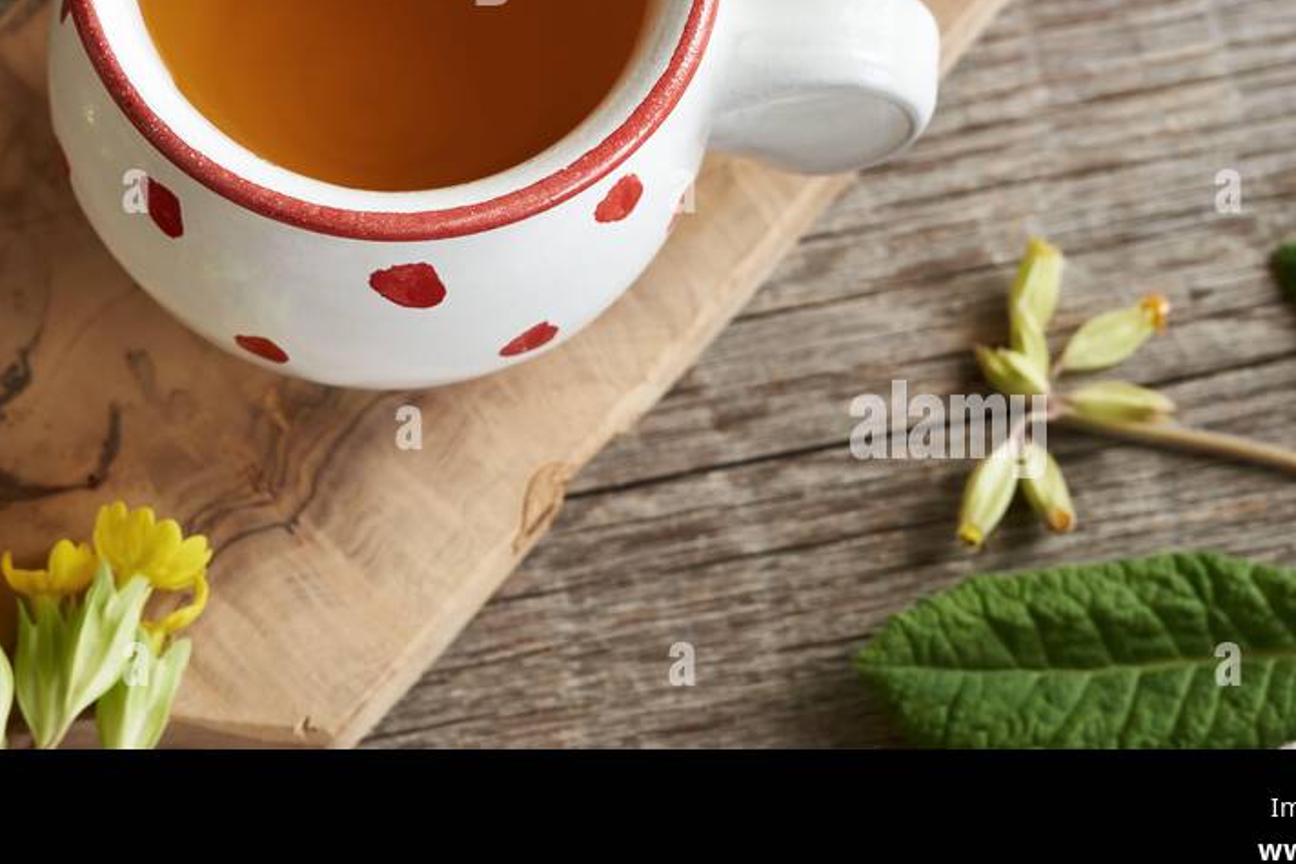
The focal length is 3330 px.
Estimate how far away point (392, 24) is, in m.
0.45
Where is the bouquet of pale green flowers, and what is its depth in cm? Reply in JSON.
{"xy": [48, 639], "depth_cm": 46.1}
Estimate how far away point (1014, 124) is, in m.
0.53
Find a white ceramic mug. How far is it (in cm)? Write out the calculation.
Pixel: (512, 221)
Endpoints: (50, 86), (931, 57)
Apparent size = sqrt((931 - 50)^2 + (86 - 57)^2) = 881 px
Physical size ≈ 11.4 cm
Distance from the camera = focal length * physical size / apparent size = 3330 * 11.4 / 881 = 43.1 cm
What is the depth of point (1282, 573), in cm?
49.2
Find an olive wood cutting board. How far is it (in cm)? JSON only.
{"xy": [237, 439], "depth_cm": 48.0}
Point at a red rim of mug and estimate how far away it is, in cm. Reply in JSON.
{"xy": [441, 213], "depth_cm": 41.6}
